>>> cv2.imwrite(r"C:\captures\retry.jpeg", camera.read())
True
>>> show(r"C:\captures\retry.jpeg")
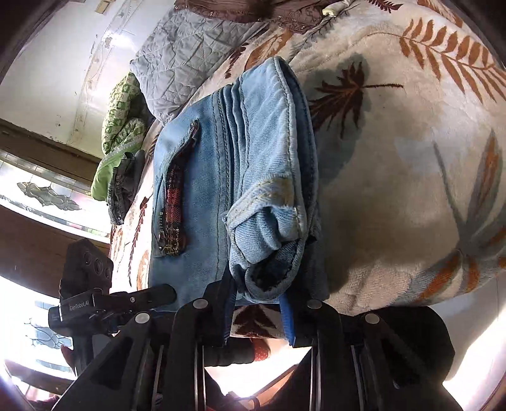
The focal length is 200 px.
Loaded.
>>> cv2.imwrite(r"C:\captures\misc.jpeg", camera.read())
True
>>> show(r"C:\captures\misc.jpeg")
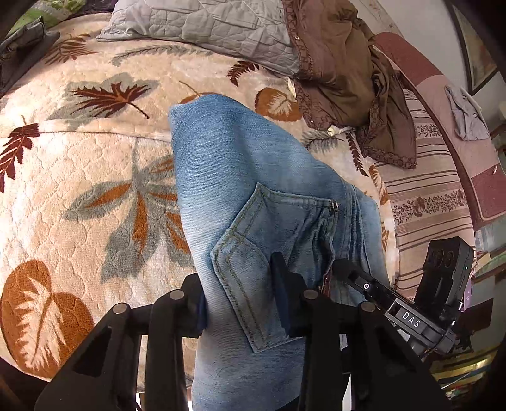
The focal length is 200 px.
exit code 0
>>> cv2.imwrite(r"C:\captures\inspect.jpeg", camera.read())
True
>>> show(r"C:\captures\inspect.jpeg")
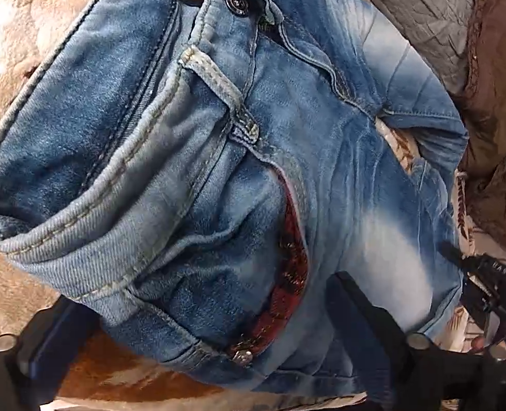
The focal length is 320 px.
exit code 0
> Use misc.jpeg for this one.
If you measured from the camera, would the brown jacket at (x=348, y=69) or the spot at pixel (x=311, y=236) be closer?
spot at pixel (x=311, y=236)
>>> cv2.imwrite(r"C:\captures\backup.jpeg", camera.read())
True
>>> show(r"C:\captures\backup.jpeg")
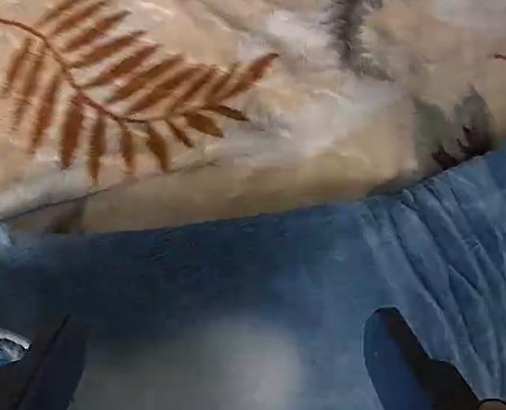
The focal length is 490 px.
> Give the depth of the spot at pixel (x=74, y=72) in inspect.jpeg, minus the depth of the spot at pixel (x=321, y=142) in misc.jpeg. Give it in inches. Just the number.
-11.7
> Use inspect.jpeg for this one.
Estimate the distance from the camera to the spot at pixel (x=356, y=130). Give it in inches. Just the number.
9.9
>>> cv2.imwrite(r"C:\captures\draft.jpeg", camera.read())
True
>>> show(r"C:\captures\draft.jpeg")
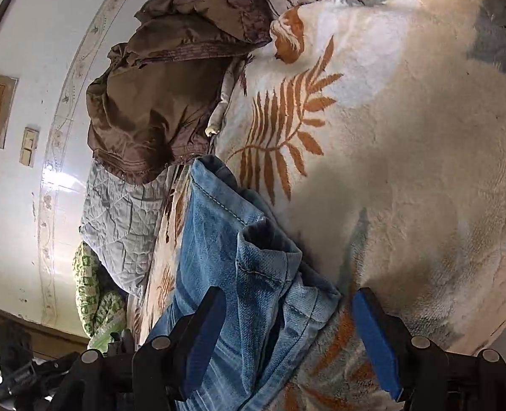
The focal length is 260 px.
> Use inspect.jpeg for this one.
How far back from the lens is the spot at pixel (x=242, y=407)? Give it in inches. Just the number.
7.1
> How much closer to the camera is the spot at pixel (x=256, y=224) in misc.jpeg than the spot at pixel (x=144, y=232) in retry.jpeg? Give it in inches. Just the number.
10.5
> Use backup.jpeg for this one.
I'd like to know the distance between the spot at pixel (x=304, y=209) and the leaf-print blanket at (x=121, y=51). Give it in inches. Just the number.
6.0
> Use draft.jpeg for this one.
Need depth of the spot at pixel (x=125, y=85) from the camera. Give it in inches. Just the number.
18.2
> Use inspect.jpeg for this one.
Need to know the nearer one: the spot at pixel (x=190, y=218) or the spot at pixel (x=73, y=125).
spot at pixel (x=73, y=125)
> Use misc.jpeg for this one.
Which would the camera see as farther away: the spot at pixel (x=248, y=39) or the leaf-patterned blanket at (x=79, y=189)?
spot at pixel (x=248, y=39)
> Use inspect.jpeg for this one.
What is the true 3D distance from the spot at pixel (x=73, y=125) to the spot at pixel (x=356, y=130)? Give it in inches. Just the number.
8.5
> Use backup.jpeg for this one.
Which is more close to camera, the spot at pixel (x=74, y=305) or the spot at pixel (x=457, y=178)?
spot at pixel (x=74, y=305)
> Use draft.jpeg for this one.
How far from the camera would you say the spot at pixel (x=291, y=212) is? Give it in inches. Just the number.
6.5
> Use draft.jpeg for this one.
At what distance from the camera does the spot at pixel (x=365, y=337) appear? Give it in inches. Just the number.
3.4
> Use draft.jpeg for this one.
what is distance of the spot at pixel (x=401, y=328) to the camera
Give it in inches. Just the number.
2.9
